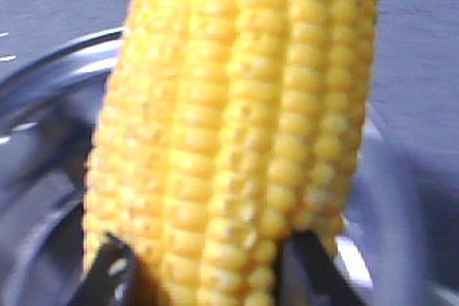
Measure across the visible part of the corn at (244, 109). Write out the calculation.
Actual size ≈ 4.1 cm
Edge pixels: (111, 76), (360, 138)
Size in pixels = √((360 − 111)² + (138 − 76)²) = 257 px
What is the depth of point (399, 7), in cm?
50.9
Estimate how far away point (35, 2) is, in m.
0.627
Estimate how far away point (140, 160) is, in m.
0.102
